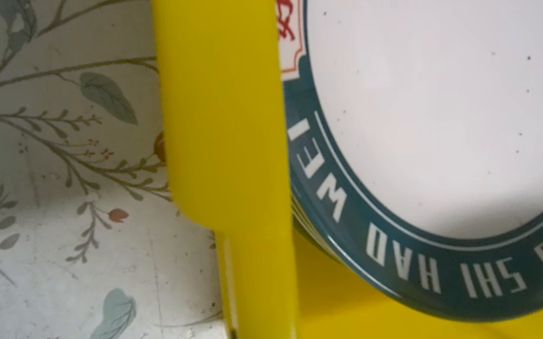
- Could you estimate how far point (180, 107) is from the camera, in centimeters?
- Approximately 7.1 cm
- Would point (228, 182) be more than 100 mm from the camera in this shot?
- Nope
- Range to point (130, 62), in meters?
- Approximately 0.159 m
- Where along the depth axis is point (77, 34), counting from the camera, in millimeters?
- Approximately 153 mm
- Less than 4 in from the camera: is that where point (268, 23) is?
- Yep
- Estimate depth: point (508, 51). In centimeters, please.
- Approximately 16.9 cm
